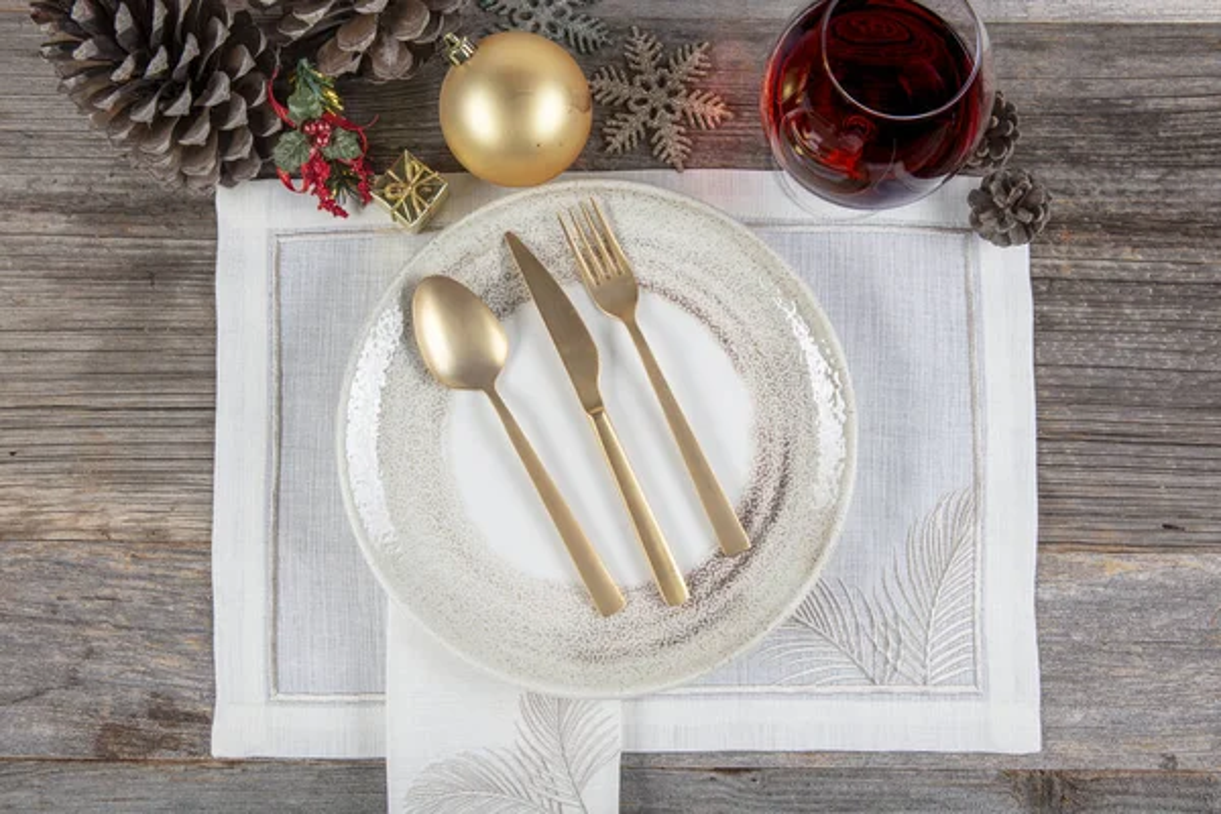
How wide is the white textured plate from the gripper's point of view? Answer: 273 mm.
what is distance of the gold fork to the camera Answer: 696 mm.
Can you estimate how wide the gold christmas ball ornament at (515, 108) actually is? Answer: 79 mm.
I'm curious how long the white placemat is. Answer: 460 mm.
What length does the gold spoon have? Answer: 200 mm.
